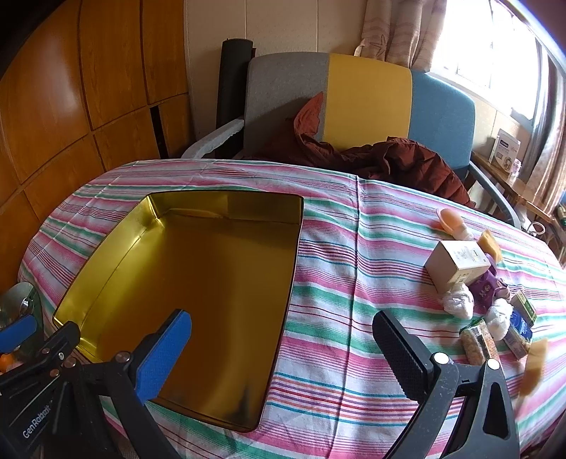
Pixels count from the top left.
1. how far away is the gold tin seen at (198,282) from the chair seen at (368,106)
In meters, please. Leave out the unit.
0.932
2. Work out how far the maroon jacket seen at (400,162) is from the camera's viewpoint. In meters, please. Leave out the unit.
0.539
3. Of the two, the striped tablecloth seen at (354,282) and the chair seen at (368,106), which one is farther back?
chair
